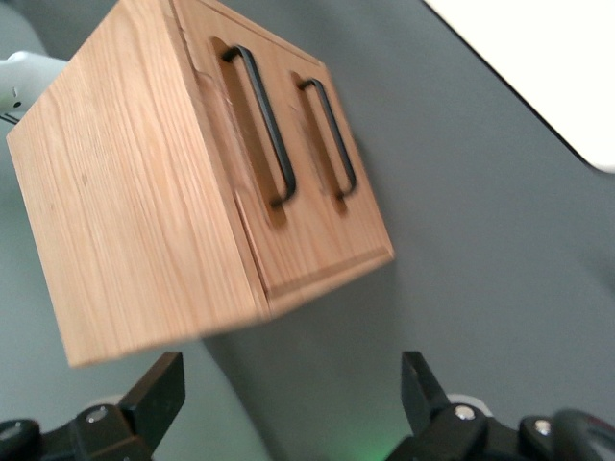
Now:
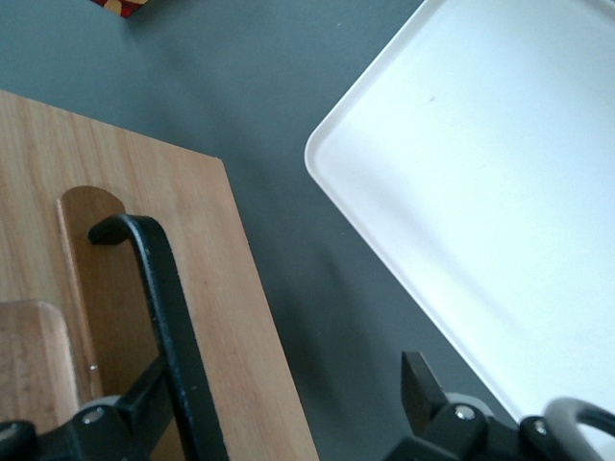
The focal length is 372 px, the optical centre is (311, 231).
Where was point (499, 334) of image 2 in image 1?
[571, 97]
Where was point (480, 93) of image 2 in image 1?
out of view
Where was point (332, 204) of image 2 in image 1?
[442, 19]
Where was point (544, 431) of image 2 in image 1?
on the gripper
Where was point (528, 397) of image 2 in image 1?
[588, 138]
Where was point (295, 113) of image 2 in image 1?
out of view
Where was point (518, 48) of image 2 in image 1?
out of view
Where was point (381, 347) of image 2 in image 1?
[476, 123]
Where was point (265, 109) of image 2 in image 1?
out of view
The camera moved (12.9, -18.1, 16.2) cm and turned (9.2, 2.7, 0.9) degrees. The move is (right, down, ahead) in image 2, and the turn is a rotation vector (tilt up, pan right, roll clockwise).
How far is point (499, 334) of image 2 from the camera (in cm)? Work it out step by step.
Match in image 1: (571, 97)
Lens distortion: small
With the camera's turn undone = (571, 97) rotated by (-9.2, -2.7, -0.9) degrees = (534, 161)
Disparity in y = 161 - 334 = -173 px
Pixels from centre = 161 - 231 = -70 px
Depth = (focal length * move down - pixels from centre * move ahead) / disparity = (372 * (-18.1) - (-70) * 16.2) / (-173) = (-6733.2 - (-1134)) / (-173) = -5599.2 / (-173) = 32.4 cm
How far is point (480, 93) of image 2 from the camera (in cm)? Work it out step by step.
Match in image 1: out of view, so can't triangulate
Depth by eye ~ 32.6 cm
